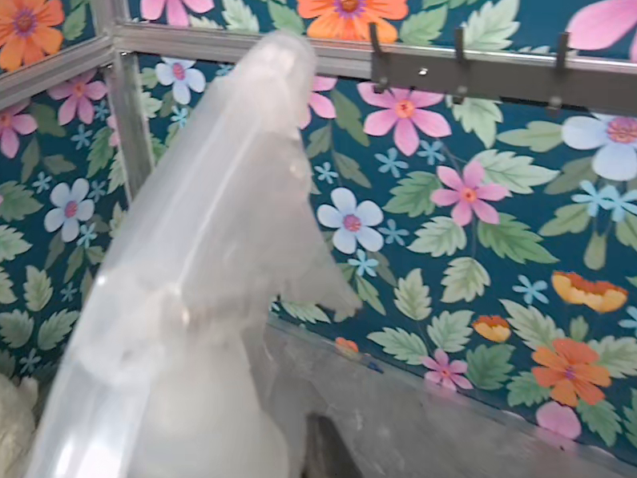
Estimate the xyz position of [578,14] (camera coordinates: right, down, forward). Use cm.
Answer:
(21.0, -18.0, 49.1)

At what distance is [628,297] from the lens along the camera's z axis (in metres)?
0.614

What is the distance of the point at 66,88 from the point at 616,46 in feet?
2.014

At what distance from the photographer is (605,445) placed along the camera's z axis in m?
0.707

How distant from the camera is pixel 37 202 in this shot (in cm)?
68.6

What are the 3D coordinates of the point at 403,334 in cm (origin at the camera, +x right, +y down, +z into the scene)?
(9.9, 10.8, 76.6)

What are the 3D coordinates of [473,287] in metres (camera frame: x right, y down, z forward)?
(0.165, 0.044, 0.685)

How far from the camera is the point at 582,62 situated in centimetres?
50.3

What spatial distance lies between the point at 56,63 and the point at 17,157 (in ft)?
0.416

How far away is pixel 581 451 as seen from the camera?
2.254ft

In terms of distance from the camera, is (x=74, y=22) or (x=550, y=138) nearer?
(x=550, y=138)

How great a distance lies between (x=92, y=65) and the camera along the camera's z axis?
2.228 ft

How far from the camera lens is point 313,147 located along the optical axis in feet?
2.227

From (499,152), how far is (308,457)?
1.748 ft

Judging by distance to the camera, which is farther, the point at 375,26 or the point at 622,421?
the point at 622,421

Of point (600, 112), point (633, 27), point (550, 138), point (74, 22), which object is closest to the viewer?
point (633, 27)

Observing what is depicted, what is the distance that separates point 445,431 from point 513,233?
0.222 meters

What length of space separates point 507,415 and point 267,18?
50.4cm

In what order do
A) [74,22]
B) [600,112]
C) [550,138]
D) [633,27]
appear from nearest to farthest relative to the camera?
1. [633,27]
2. [600,112]
3. [550,138]
4. [74,22]

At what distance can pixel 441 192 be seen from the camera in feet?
2.093

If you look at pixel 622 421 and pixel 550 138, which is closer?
pixel 550 138

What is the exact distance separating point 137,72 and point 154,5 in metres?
0.111

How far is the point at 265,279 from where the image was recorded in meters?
0.086
